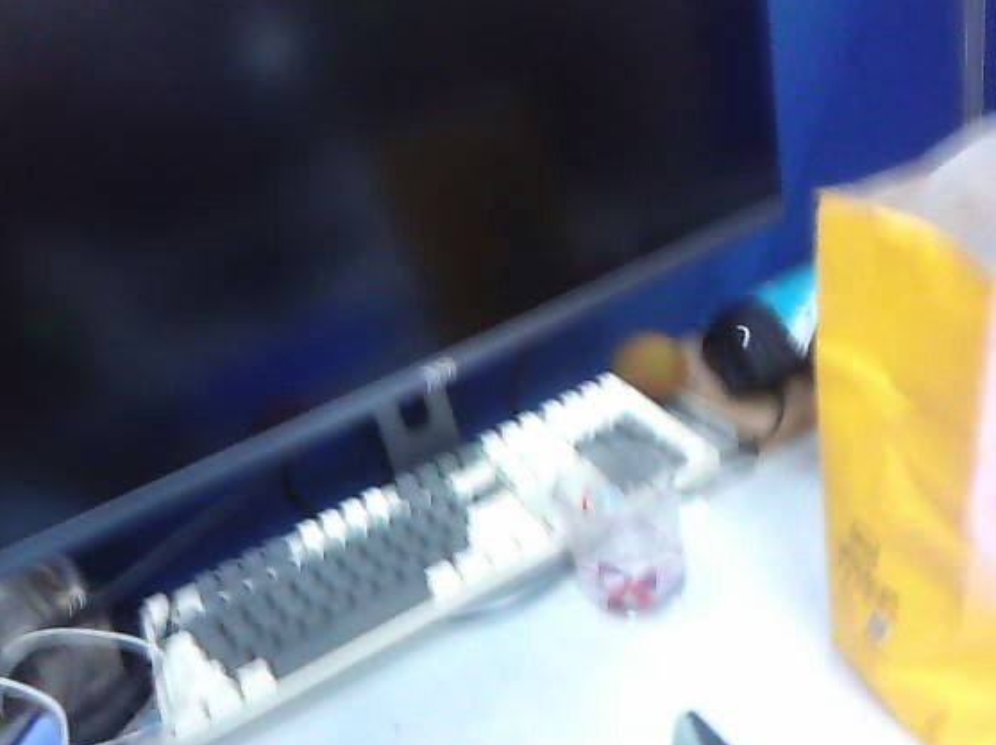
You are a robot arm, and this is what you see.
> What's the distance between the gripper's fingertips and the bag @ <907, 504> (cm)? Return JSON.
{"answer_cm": 33.6}
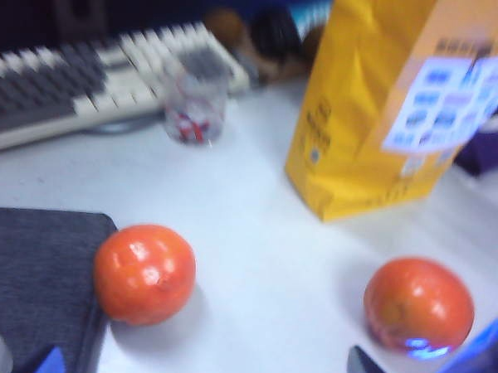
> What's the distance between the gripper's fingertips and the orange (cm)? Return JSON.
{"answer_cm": 22.2}
